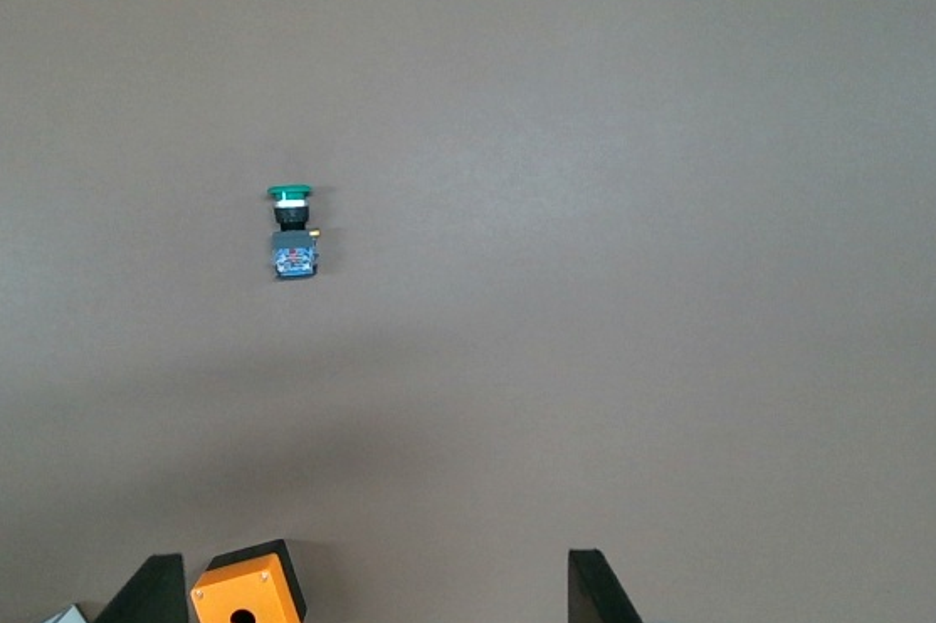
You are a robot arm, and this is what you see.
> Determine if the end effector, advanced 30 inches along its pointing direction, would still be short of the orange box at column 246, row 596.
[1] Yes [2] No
[2]
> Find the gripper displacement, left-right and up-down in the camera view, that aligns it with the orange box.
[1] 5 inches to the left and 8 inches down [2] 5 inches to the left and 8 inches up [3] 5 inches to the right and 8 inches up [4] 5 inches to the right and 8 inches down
[1]
